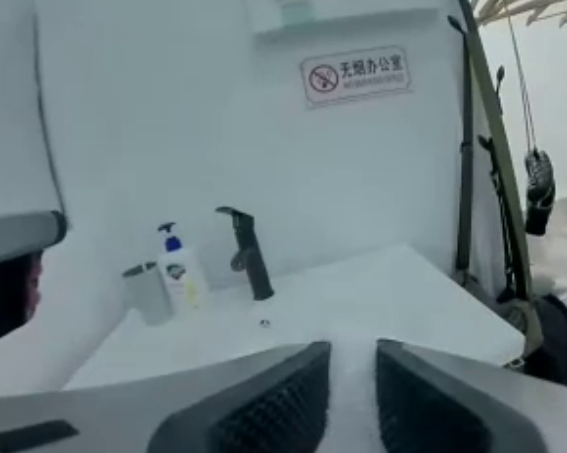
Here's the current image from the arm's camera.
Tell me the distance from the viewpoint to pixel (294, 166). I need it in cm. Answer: Roughly 66.7 cm
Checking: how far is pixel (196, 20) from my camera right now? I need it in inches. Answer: Roughly 24.0 in
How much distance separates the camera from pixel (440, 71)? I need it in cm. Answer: Roughly 57.3 cm
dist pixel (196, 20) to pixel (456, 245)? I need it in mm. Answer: Roughly 852 mm
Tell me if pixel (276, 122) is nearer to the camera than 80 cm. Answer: Yes
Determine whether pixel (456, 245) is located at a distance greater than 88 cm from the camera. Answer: No
